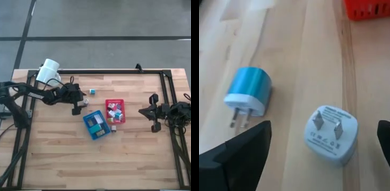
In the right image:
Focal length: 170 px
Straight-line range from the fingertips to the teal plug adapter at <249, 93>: 0.07 m.
